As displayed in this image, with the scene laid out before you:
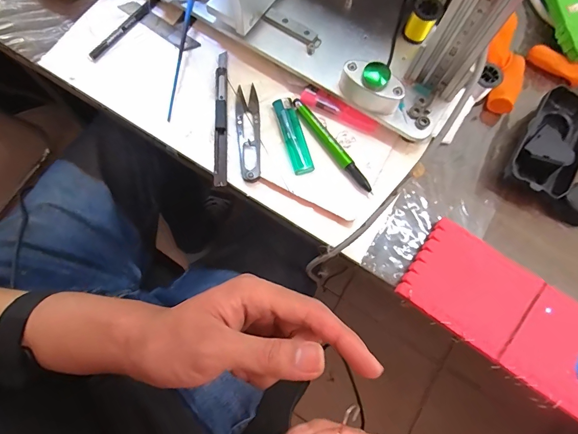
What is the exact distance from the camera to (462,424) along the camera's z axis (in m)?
0.919

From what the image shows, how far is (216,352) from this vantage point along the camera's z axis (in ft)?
0.606

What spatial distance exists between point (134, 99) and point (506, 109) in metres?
0.393

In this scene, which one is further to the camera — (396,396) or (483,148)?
(396,396)

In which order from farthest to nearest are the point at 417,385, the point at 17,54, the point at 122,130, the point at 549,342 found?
the point at 417,385 > the point at 122,130 > the point at 17,54 > the point at 549,342

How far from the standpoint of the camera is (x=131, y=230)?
0.478 meters

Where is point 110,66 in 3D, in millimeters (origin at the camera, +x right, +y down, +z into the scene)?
(-190, -159, 376)

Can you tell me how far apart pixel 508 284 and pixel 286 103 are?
253mm

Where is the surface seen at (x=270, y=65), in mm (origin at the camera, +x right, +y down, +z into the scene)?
(-19, -150, 359)

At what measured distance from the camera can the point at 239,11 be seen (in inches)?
12.30

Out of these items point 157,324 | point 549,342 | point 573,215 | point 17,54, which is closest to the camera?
point 157,324

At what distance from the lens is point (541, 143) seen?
0.332m

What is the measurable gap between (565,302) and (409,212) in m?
0.143

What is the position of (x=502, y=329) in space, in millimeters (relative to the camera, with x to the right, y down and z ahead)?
(172, 91, 297)

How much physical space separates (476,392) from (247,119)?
3.064ft

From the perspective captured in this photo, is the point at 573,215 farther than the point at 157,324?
Yes

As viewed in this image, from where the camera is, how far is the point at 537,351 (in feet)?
0.962

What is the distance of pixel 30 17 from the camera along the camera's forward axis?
0.377 meters

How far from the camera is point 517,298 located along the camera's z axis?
0.997 feet

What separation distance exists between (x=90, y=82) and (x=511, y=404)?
109.4cm

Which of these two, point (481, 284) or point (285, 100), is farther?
point (285, 100)

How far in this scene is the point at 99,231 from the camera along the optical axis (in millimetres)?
430

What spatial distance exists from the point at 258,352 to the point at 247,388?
9.42 inches
